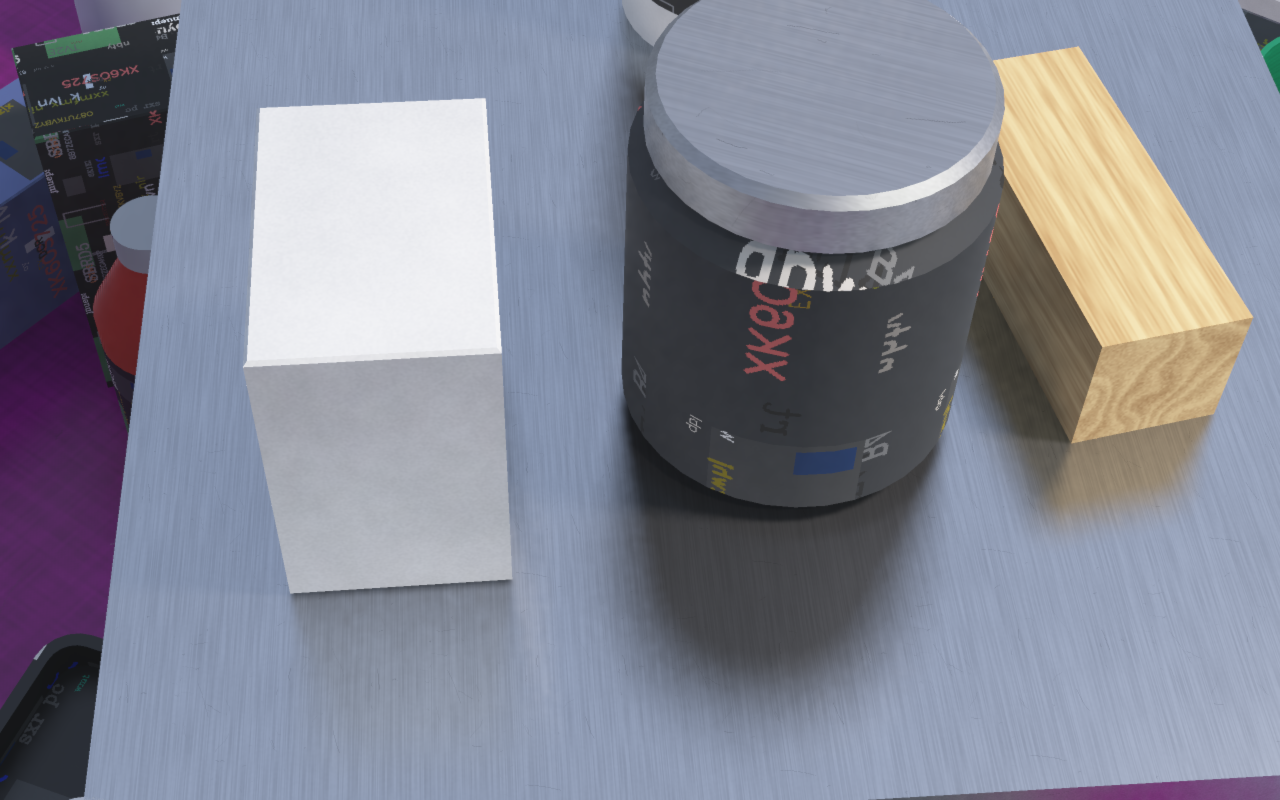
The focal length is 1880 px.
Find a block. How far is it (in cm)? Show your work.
Position in the image: (1102, 261)
Edges: (993, 295), (1176, 198)
Size in pixels = sqrt((1176 - 993)**2 + (295 - 198)**2) = 207 px
Physical size ~ 4.8 cm
Distance = focal length * physical size / size in pixels = 1880 * 4.8 / 207 = 43.6 cm
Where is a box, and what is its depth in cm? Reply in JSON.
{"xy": [378, 344], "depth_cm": 34.4}
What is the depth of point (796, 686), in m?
0.386
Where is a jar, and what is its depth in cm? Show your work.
Position in the image: (806, 241)
Edges: (625, 247), (986, 257)
Size in pixels = sqrt((986 - 625)**2 + (257 - 247)**2) = 361 px
Physical size ~ 7.3 cm
Distance = focal length * physical size / size in pixels = 1880 * 7.3 / 361 = 38.0 cm
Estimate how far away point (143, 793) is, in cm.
36.7
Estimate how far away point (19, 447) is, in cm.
83.6
